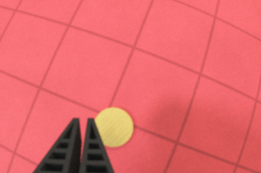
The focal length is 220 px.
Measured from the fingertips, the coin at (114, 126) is 39 mm away.
